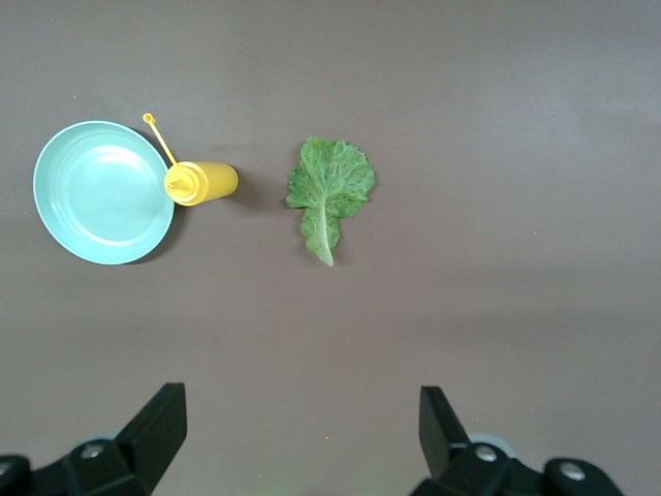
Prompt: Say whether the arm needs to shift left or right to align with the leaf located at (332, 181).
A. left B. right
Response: B.

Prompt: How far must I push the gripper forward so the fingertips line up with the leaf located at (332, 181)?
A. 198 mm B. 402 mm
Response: B.

